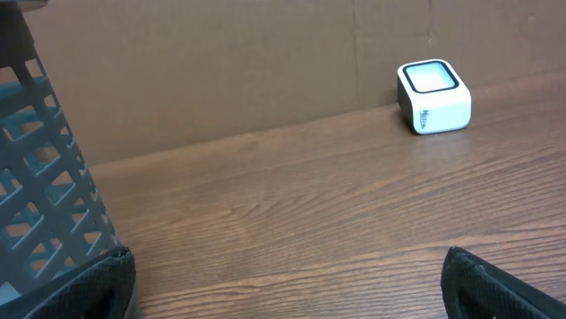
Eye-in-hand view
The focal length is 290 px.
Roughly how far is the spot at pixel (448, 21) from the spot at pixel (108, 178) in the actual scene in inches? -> 28.8
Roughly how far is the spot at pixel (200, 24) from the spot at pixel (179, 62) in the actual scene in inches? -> 3.3
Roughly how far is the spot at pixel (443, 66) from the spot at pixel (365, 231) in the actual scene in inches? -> 13.9
